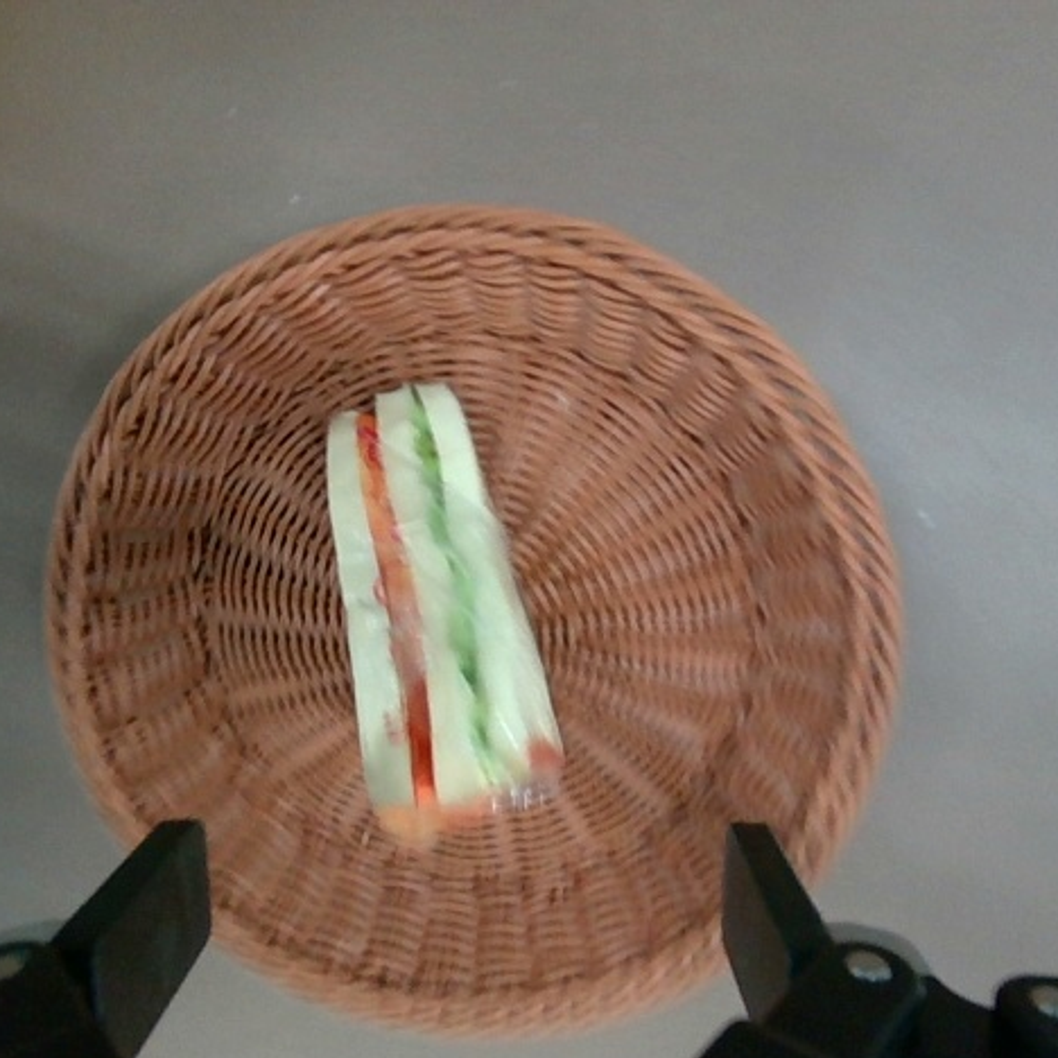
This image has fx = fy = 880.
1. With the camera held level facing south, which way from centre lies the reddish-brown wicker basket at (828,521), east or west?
West
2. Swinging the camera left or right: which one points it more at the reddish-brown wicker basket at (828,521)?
Right
